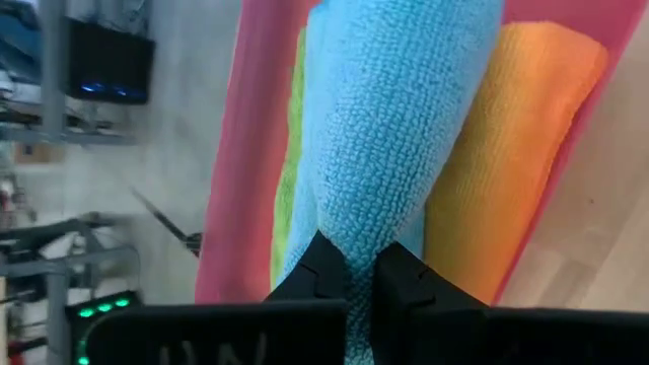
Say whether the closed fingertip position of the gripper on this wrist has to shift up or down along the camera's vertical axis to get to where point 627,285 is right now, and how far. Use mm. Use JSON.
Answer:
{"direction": "down", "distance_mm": 26}

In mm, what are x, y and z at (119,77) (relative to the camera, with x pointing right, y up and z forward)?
(-1478, 768, 2307)

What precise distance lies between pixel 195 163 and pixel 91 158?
1902 millimetres

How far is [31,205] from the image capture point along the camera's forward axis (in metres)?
3.576

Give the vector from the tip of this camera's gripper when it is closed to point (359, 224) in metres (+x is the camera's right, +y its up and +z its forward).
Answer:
(-0.002, 0.009, -0.021)

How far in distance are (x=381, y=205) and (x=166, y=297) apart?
2770mm

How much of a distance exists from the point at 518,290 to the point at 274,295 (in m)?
0.163

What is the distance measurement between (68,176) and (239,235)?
171.02 inches

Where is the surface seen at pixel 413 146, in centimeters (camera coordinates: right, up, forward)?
(2.3, 1.0, 8.7)

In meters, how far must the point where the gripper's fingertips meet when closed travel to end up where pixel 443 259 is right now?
0.048

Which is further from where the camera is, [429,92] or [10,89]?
[10,89]

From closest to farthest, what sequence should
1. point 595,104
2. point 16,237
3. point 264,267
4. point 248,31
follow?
point 595,104
point 248,31
point 264,267
point 16,237

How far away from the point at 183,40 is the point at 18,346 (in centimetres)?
235.4

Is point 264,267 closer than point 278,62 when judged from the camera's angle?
No

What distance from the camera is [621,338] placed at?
35mm

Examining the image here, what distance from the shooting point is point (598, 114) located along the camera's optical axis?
0.490 ft

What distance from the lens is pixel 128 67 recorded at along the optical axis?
2.308 metres

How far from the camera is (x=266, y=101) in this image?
0.236 metres

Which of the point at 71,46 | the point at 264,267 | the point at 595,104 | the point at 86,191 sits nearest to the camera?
the point at 595,104

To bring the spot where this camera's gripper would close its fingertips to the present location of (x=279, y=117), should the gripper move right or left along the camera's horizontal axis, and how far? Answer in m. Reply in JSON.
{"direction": "left", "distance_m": 0.046}

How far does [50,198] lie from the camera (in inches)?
143.08

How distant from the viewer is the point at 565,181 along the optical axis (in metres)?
0.159

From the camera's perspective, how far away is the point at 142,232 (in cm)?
263.6

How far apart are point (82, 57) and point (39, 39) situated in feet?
1.135

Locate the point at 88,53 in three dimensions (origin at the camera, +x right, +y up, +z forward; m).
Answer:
(-1.592, 0.884, 2.164)

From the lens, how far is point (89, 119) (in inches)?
104.22
